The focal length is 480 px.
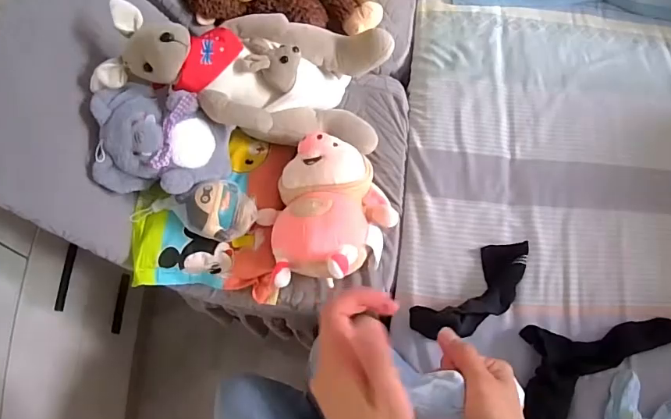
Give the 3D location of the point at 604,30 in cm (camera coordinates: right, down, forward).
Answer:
(54.4, -38.2, 83.3)

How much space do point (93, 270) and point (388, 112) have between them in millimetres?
725

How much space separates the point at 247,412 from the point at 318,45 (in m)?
0.537

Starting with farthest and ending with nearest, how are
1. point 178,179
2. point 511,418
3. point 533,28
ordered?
point 533,28
point 178,179
point 511,418

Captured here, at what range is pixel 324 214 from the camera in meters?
0.622

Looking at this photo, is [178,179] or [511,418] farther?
[178,179]

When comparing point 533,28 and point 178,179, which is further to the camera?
point 533,28

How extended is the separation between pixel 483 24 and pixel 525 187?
1.197 ft

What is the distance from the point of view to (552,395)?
545 mm

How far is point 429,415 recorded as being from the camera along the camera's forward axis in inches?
13.27

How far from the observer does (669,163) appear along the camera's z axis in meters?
0.680

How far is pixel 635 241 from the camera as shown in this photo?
643 millimetres

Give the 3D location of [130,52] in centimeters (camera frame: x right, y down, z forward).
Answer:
(-27.3, -20.7, 56.9)

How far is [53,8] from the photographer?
1.878ft

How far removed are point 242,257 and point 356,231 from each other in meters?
0.182

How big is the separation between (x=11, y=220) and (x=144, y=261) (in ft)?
1.200

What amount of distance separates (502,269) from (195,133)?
18.42 inches

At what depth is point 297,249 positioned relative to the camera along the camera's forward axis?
2.055 ft

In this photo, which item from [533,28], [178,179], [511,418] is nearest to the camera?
[511,418]

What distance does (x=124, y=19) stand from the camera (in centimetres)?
56.7

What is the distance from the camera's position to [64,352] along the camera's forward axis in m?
0.859

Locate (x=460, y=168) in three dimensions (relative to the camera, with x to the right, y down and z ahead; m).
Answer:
(0.197, -0.065, 0.742)
